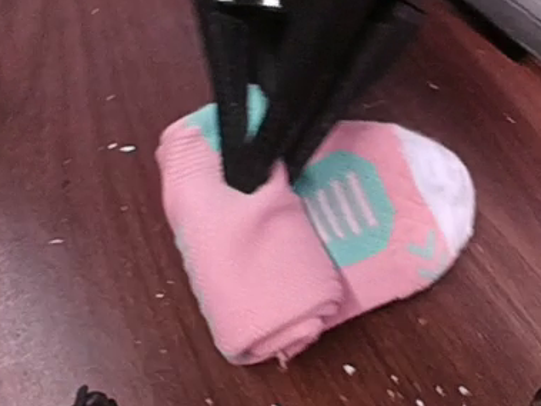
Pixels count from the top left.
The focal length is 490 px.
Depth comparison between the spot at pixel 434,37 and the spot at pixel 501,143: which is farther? the spot at pixel 434,37
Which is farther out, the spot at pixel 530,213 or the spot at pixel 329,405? the spot at pixel 530,213
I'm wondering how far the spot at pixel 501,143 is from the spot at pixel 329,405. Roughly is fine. 6 inches
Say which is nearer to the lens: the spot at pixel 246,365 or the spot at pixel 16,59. the spot at pixel 246,365
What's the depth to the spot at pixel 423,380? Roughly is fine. 7 inches
